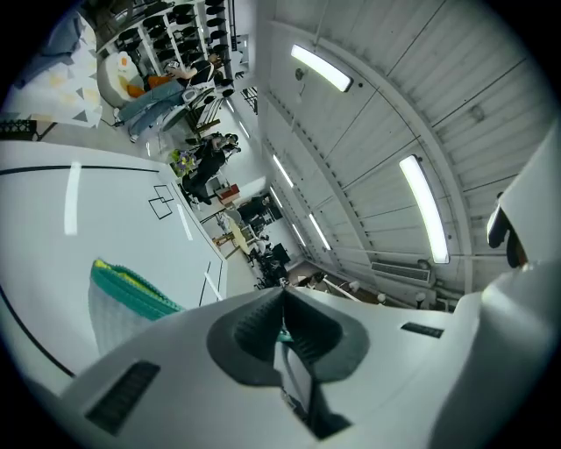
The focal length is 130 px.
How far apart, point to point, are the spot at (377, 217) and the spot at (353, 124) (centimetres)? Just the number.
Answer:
161
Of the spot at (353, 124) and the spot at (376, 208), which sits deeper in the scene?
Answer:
spot at (376, 208)
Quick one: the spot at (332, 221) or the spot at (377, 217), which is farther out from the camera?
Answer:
spot at (332, 221)
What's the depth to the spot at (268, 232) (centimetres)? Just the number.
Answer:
479
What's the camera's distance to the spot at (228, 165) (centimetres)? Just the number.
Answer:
430
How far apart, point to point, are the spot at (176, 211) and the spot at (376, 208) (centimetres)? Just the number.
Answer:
260
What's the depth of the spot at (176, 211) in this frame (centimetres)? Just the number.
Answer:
44
